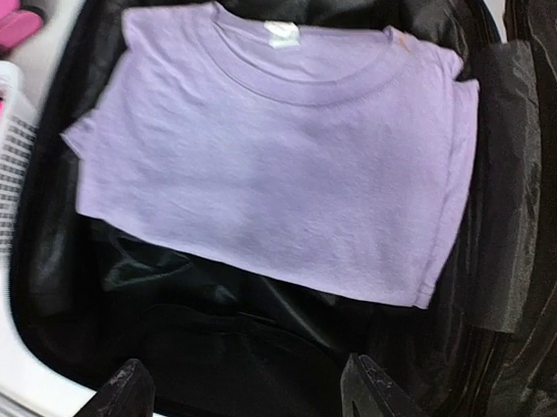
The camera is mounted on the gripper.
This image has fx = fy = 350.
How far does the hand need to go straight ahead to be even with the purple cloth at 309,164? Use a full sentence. Along the gripper's pointing direction, the purple cloth at 309,164 lies ahead of the fingertips by 0.184 m.
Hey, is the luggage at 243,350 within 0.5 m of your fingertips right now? yes
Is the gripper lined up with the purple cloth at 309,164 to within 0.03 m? no
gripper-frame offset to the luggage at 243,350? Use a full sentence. Measured from the fingertips in the gripper frame, the luggage at 243,350 lies 0.002 m left, 0.156 m down and 0.140 m forward.
